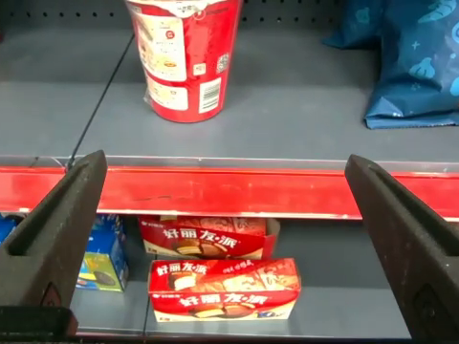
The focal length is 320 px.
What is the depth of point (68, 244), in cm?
8.8
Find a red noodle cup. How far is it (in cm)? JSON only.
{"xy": [186, 28], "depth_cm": 21.7}
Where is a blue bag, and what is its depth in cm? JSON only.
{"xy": [444, 86], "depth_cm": 24.7}
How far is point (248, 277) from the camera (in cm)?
49.1
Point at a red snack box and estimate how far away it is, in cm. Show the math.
Pixel: (202, 290)
Edge pixels: (148, 291), (299, 288)
Size in pixels = √((299 − 148)² + (291 − 288)²) = 151 px
Actual size ≈ 23.0 cm
Distance from the camera = focal length × actual size ÷ size in pixels = 320 × 23.0 ÷ 151 = 48.7 cm
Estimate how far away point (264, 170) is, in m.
0.241
